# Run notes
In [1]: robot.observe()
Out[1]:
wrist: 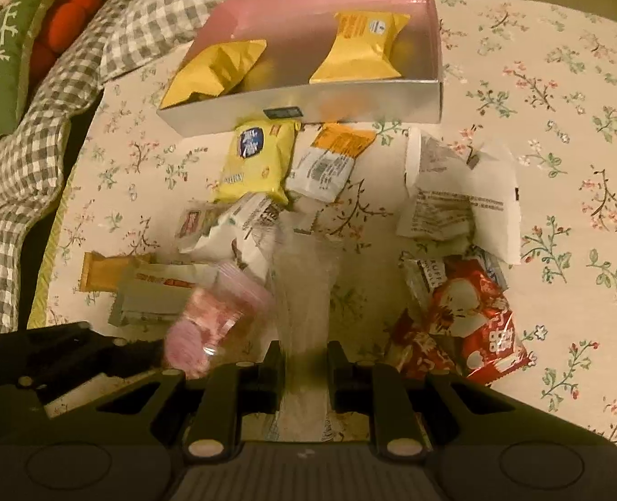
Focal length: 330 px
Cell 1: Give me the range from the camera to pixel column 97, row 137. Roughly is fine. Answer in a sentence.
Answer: That's 37 centimetres.
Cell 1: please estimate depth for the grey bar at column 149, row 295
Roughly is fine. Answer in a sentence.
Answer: It's 24 centimetres away.
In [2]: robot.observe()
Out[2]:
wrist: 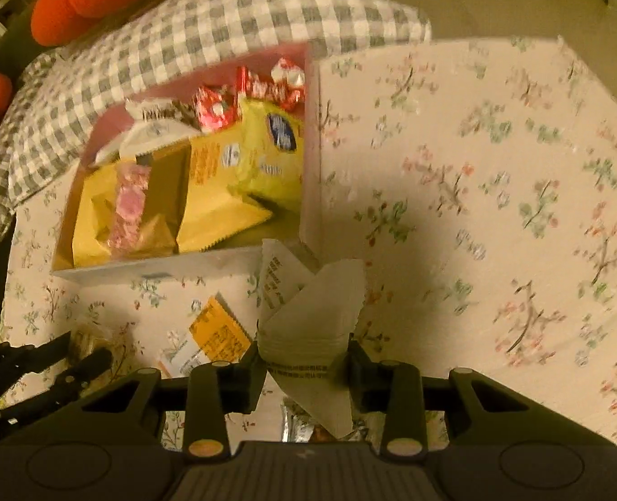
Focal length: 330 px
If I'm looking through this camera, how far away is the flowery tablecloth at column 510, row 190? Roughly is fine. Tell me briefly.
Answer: Roughly 21 centimetres.
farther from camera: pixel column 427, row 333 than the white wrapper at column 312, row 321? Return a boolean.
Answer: true
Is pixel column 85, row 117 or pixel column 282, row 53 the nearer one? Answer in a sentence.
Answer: Pretty sure it's pixel column 282, row 53.
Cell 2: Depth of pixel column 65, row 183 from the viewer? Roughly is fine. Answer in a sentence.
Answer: It's about 35 centimetres away.
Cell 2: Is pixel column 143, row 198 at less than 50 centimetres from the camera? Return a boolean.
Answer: true
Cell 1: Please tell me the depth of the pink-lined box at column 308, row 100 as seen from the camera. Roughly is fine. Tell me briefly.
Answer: 24 centimetres, roughly.
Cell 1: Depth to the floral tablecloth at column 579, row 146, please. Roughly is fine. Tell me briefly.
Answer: 19 centimetres or so.
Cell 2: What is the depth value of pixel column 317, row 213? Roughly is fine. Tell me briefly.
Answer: Roughly 23 centimetres.
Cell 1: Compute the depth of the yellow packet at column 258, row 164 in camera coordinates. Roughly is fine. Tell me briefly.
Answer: Close to 24 centimetres.
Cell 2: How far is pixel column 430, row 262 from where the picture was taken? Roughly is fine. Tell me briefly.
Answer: Around 21 centimetres.
